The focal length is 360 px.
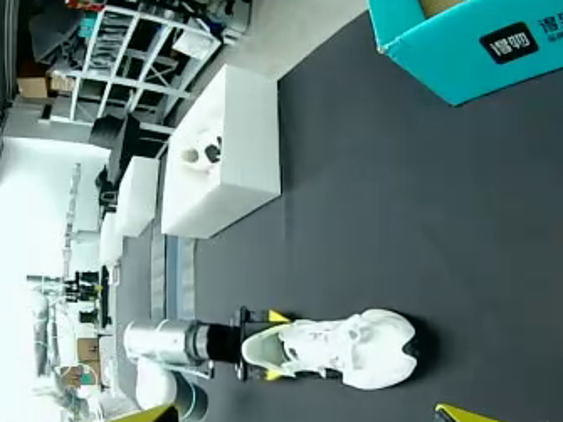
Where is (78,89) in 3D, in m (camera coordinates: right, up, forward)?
(-2.604, 1.687, 3.853)

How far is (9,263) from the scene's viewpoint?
3.528 m

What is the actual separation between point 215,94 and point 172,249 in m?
0.748

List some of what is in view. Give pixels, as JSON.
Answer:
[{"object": "teal box", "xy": [535, 14]}]

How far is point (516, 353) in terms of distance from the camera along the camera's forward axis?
0.300 metres

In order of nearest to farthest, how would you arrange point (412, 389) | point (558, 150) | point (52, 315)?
1. point (558, 150)
2. point (412, 389)
3. point (52, 315)

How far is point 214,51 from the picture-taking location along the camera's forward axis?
3772 mm

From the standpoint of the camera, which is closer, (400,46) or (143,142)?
(400,46)

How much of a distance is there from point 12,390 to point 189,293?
4.087 m

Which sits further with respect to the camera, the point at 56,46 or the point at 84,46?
the point at 84,46

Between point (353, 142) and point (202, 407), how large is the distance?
0.630m

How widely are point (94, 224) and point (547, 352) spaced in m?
4.853

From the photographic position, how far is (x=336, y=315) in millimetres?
544

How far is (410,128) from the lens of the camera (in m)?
0.487

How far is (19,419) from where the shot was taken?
9.647 feet

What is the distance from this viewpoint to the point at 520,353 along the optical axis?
297 millimetres

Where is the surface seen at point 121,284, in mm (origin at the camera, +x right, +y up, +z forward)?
(-1103, -462, 2213)

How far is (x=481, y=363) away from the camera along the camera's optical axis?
332 mm
